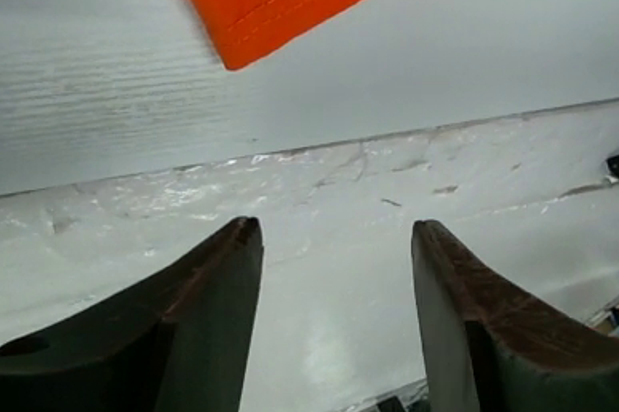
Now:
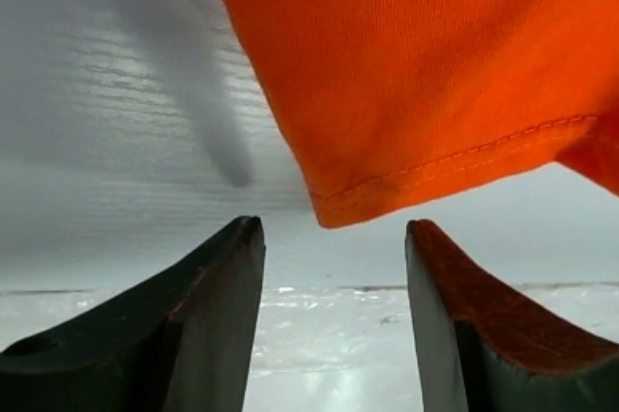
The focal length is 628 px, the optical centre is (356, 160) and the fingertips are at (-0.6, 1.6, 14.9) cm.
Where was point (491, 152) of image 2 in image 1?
out of view
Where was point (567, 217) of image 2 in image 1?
[448, 39]
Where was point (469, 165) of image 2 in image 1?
out of view
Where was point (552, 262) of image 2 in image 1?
[455, 96]
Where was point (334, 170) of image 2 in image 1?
out of view
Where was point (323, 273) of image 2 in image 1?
[249, 137]
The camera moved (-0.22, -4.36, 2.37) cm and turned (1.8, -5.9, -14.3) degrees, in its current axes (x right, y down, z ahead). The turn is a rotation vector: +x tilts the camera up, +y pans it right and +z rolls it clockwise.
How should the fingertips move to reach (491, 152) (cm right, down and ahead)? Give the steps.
Match in image 1: out of view, so can't triangulate
Estimated depth ≈ 15.1 cm
Right of the camera = (x − centre x) × depth / focal length = (491 − 356) × 15.1 / 628 = 3.2 cm
Down from the camera = (y − centre y) × depth / focal length = (152 − 160) × 15.1 / 628 = -0.2 cm
From the fingertips = (right, down, depth) − fingertips = (3.2, -0.2, 15.1) − (-0.6, 1.6, 14.9) = (3.8, -1.8, 0.2) cm
Is that point where the fingertips would close? maybe
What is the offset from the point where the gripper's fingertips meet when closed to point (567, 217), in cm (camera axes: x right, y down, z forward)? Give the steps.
Match in image 1: (448, 39)
Lens distortion: small
With the camera's turn undone = (448, 39) rotated by (-1.8, 5.9, 14.3) degrees = (539, 92)
Parallax in y = 92 − 217 = -125 px
Pixels from centre = 92 − 160 = -68 px
Depth = (focal length × move down − pixels from centre × move ahead) / parallax = (628 × (-4.36) − (-68) × 2.37) / (-125) = (-2738.08 − (-161.16)) / (-125) = -2576.92 / (-125) = 20.6 cm
Right of the camera = (x − centre x) × depth / focal length = (567 − 356) × 20.6 / 628 = 6.9 cm
Down from the camera = (y − centre y) × depth / focal length = (217 − 160) × 20.6 / 628 = 1.9 cm
From the fingertips = (right, down, depth) − fingertips = (6.9, 1.9, 20.6) − (-0.6, 1.6, 14.9) = (7.5, 0.3, 5.7) cm
Is that point where the fingertips would close? no
